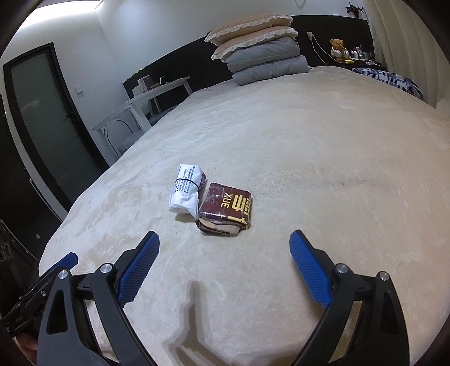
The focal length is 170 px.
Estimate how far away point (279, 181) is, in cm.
21.8
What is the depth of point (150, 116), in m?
1.897
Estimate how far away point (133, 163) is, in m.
0.502
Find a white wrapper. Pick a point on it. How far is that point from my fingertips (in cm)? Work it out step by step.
Where the fingertips would meet: pixel (224, 234), depth: about 12.9 cm
White wrapper: pixel (183, 201), depth: about 21.5 cm
Forward = object depth - fingertip depth = 21.5 - 12.9 = 8.6 cm
Right of the fingertips: about -5.1 cm
Down from the fingertips: about -1.8 cm
Distance = sqrt(forward^2 + right^2 + down^2) = sqrt(8.6^2 + (-5.1)^2 + (-1.8)^2) = 10.2 cm
